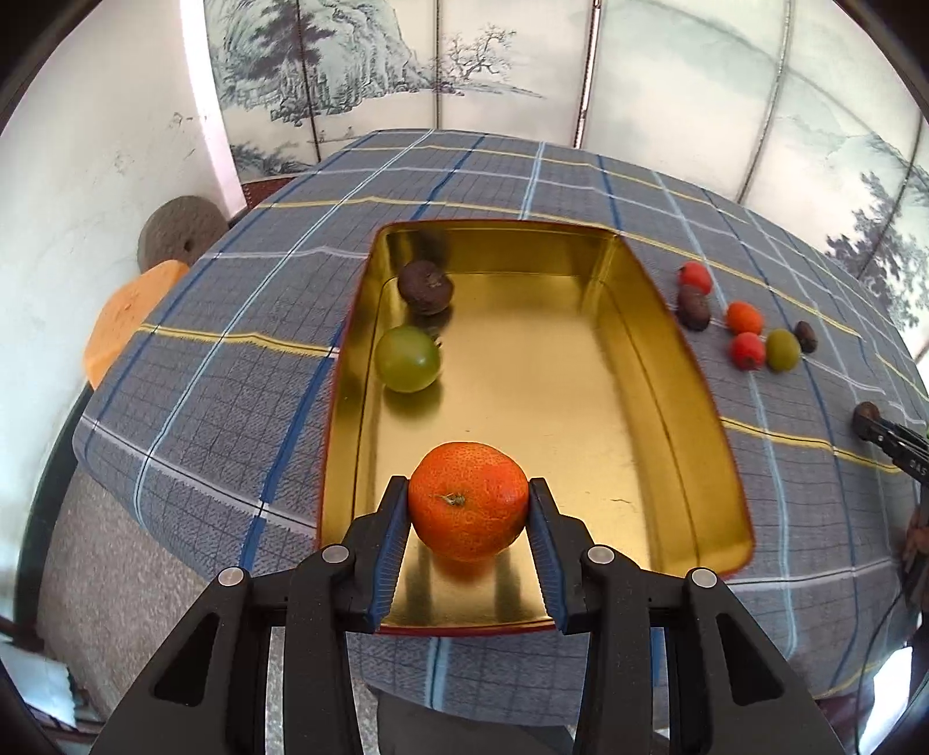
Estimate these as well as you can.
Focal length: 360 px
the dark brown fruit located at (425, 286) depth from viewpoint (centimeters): 22.0
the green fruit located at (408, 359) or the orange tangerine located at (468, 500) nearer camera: orange tangerine
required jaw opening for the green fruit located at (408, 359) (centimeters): 3.4
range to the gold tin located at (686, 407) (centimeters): 16.8
